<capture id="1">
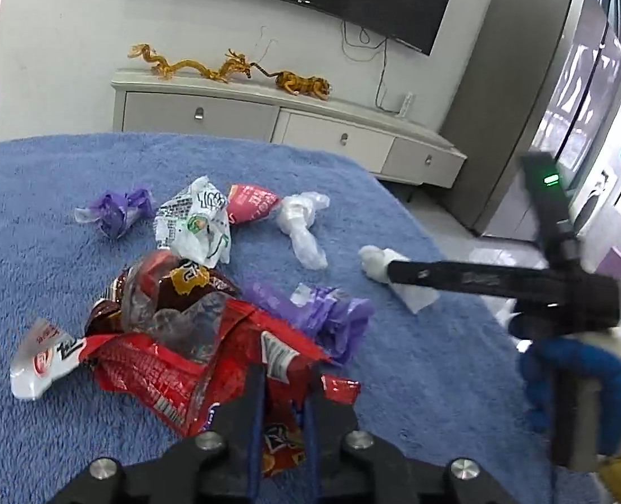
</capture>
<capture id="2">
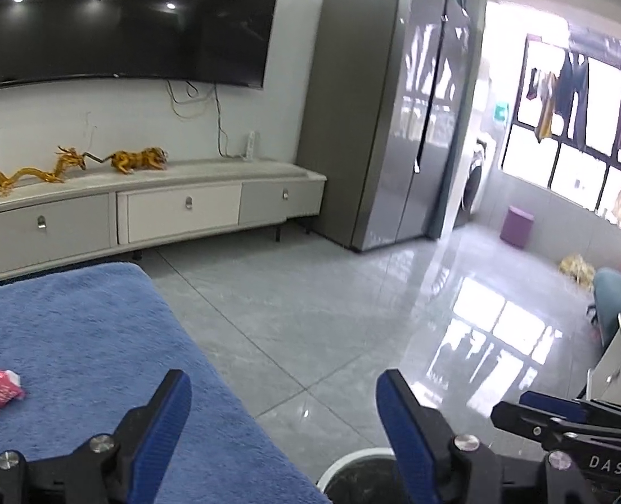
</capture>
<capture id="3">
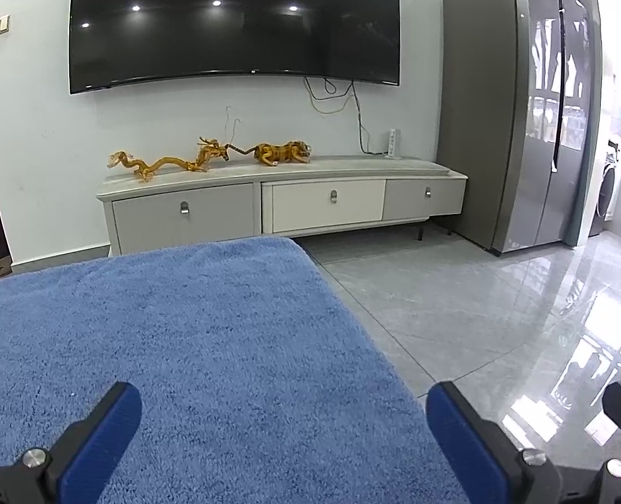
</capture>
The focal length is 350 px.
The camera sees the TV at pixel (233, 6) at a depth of 117.8 centimeters.
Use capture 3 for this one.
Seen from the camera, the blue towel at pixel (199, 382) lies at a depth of 27.6 centimeters.
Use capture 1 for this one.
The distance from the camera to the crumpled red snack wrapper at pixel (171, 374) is 12.7 centimeters.
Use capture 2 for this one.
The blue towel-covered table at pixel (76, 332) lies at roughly 32.9 centimeters from the camera.
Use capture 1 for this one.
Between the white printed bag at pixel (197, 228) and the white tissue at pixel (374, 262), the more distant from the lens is the white tissue.
